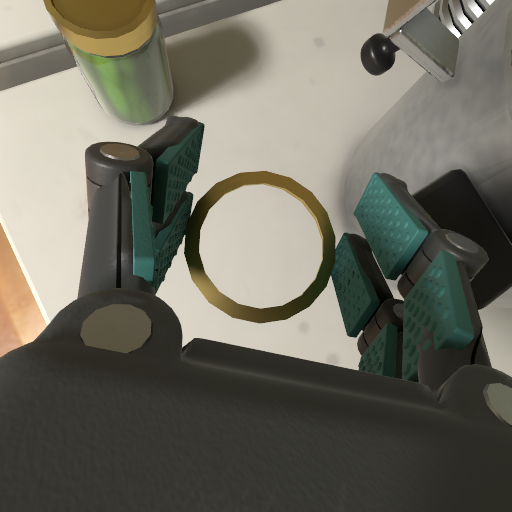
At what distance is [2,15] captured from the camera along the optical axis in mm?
308

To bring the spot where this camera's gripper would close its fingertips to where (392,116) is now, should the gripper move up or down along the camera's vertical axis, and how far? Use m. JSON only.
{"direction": "up", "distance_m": 0.100}

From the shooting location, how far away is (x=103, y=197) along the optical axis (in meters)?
0.071

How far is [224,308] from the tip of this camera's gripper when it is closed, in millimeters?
45

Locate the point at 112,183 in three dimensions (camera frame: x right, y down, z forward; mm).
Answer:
(-34, -17, 74)

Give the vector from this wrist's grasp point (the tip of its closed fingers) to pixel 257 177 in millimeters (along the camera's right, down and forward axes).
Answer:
(-7, -22, 20)

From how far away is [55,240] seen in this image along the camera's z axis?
29.0cm

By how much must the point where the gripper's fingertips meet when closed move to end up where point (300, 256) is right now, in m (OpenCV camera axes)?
(0.038, 0.016, 0.194)

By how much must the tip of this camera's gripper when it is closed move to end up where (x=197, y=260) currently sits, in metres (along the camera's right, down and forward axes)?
(-0.033, 0.017, 0.011)

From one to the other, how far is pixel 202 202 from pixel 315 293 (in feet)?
0.217

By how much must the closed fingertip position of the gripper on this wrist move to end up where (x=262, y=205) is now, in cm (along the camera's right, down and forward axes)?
(-0.1, -3.6, 19.4)

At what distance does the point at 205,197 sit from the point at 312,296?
6.7 centimetres

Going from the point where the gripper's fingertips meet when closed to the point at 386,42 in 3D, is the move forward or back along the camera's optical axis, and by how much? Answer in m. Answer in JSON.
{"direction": "forward", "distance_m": 0.040}

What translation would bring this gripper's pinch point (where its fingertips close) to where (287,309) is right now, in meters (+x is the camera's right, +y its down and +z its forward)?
(0.007, 0.039, 0.014)

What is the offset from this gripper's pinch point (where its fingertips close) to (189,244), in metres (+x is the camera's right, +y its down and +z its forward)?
(-0.037, 0.010, 0.011)

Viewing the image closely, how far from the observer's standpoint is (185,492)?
0.086 feet

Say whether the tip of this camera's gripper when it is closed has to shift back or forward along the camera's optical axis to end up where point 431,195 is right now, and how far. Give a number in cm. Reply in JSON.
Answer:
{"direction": "forward", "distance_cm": 3.6}

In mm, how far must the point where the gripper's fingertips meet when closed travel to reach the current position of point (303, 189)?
32

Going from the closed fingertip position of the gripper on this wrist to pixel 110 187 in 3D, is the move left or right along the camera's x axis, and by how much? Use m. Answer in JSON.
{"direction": "left", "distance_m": 0.041}

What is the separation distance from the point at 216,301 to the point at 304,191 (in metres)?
0.066
